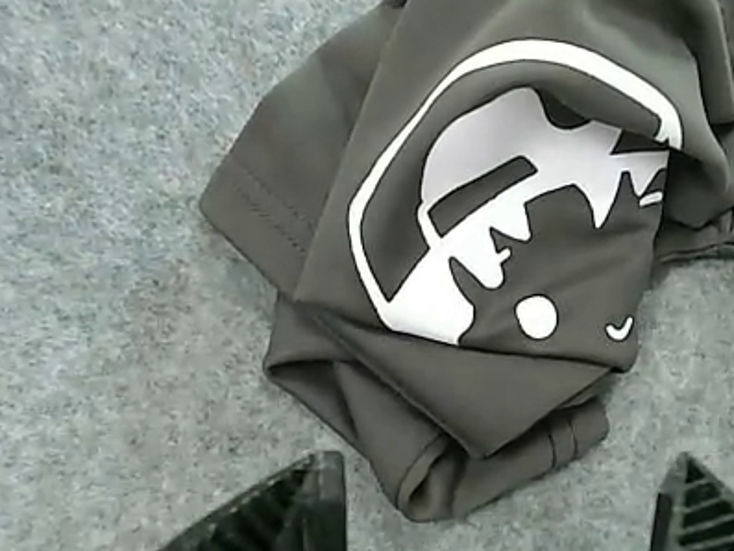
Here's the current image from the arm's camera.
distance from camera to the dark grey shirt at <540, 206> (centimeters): 20.6
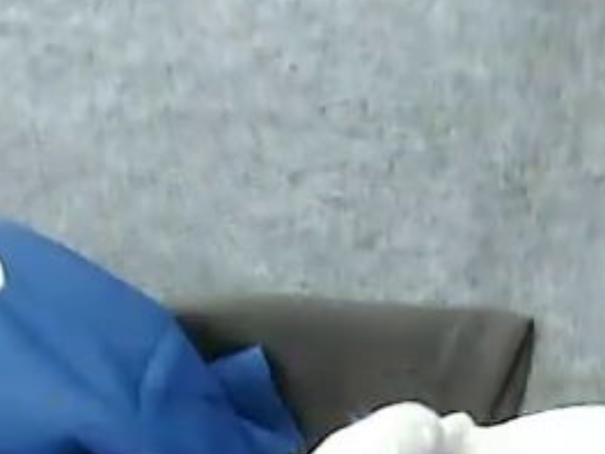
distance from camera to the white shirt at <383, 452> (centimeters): 12.6
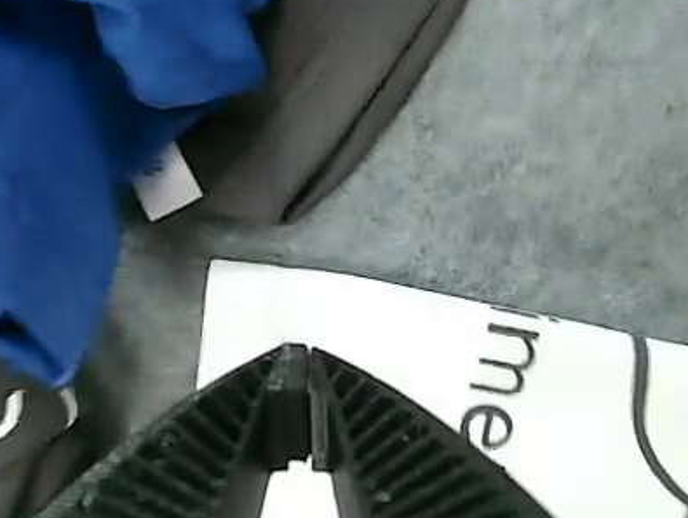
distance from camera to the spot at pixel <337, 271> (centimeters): 19.6
